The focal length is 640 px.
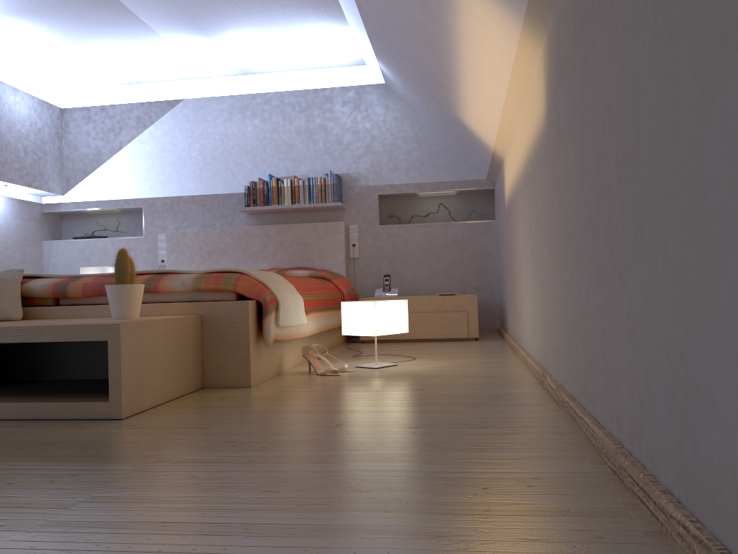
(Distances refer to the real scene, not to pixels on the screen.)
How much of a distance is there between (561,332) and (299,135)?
4.14 m

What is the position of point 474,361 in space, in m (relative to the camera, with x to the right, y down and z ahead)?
(0.54, 0.44, 3.29)

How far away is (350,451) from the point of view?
5.02 ft

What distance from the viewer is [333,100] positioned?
570 cm

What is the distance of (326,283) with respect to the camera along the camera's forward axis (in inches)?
176

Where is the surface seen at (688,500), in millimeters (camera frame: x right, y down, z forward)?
(466, 325, 931)

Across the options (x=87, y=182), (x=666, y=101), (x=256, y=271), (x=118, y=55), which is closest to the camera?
(x=666, y=101)

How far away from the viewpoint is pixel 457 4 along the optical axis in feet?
8.63

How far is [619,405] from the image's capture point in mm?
1328

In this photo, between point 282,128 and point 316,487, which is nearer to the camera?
point 316,487

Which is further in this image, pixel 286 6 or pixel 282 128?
pixel 282 128

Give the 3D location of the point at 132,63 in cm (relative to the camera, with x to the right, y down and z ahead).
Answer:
(-202, -182, 546)

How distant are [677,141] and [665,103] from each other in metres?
0.08

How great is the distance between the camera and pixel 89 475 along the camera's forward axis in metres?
1.41

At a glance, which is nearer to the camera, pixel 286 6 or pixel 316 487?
pixel 316 487

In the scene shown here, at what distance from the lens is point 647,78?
3.47ft

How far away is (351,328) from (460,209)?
116 inches

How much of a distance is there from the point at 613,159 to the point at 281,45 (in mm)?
4358

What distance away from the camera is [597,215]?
147 cm

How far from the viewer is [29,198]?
5905mm

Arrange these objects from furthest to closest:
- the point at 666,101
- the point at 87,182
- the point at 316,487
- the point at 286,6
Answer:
the point at 87,182, the point at 286,6, the point at 316,487, the point at 666,101

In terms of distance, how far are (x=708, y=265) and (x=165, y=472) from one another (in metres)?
1.15

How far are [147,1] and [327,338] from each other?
2.58 meters
